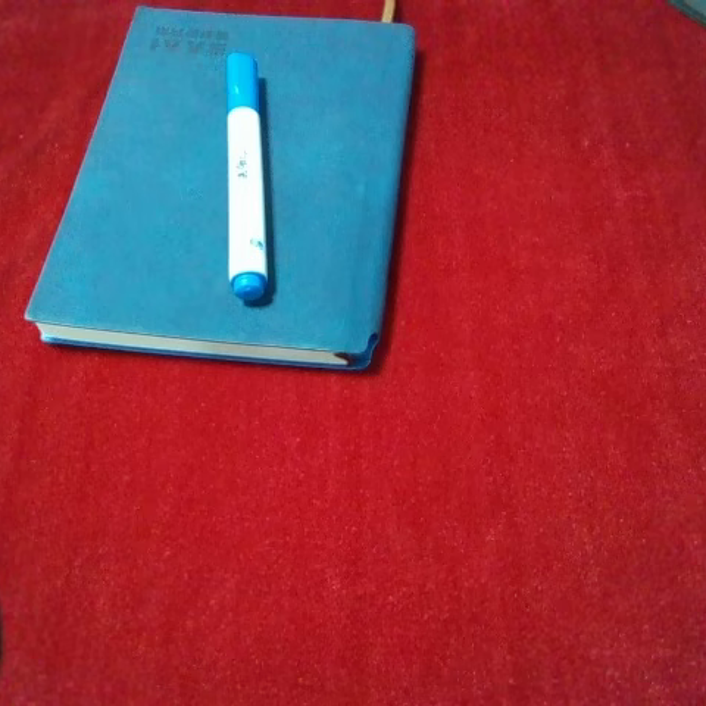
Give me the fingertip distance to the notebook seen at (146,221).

about 0.312 meters

